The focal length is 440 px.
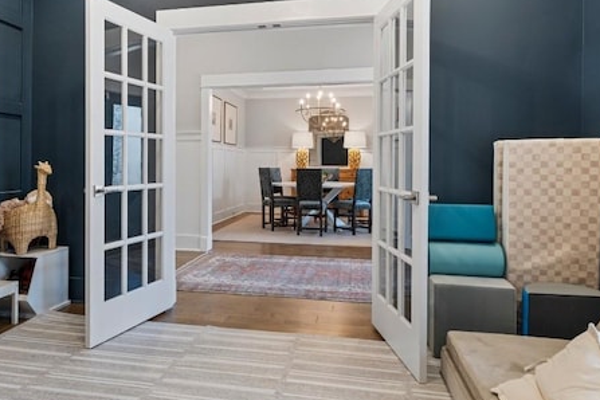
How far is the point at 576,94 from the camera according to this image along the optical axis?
2.73m

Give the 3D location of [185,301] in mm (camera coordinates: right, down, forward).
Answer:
(-904, 789, 3430)

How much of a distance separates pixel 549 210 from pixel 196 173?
4.09 m

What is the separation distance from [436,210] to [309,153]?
6.93 m

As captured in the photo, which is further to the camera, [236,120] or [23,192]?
[236,120]

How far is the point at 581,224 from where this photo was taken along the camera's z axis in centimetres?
253

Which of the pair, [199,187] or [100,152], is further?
[199,187]

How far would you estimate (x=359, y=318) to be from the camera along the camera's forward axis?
3189 mm

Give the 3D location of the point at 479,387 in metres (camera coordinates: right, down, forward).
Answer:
(0.64, 0.67, 1.70)

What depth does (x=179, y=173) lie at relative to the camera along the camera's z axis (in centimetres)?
565

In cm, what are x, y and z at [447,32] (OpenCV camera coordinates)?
(93, -107, 281)

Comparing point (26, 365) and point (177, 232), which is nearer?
point (26, 365)

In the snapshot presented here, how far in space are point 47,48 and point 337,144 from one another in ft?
22.6

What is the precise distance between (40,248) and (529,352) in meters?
3.15

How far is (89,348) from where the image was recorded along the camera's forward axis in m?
2.50

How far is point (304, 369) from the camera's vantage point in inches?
93.5

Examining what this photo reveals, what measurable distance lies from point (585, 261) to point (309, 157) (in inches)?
285

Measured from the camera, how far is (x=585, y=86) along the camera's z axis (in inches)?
105

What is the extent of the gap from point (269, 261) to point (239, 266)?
0.41 m

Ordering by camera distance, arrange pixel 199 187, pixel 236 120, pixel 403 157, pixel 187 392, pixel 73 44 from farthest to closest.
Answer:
pixel 236 120, pixel 199 187, pixel 73 44, pixel 403 157, pixel 187 392

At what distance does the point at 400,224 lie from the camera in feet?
8.36

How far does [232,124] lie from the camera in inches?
342

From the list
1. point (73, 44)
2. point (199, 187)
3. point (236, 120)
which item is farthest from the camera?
point (236, 120)
